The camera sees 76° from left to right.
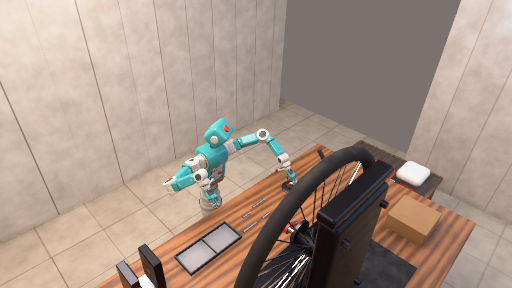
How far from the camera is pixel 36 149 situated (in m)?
2.498

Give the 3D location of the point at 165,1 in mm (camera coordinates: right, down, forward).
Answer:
(-762, -1200, 2738)

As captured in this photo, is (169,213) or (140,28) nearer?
(140,28)

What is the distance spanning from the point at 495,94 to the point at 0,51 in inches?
141.96

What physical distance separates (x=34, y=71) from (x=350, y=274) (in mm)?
2390

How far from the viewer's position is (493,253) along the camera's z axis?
264.5 centimetres

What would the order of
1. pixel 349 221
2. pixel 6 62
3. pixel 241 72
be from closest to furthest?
pixel 349 221 → pixel 6 62 → pixel 241 72

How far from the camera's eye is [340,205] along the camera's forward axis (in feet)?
3.332

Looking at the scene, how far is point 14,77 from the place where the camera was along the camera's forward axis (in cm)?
220.3

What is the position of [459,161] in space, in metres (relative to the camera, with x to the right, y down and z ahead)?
(1.884, 0.162, 3.011)

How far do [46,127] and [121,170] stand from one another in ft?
2.664

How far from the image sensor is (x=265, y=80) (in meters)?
4.111

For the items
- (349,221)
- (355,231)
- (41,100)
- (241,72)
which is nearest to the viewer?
(349,221)

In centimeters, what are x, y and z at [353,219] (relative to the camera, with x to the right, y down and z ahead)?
(31.8, 24.6, 105.9)

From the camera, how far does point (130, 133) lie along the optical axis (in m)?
3.032

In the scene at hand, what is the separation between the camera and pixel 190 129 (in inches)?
139.71

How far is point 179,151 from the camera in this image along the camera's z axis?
3569 mm

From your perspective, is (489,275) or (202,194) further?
(489,275)

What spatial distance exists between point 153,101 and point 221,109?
0.899m

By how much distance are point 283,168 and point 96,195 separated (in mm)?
1955

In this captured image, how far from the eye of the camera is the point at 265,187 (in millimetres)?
2131

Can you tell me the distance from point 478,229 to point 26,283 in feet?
11.931

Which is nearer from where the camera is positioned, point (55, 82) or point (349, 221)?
point (349, 221)
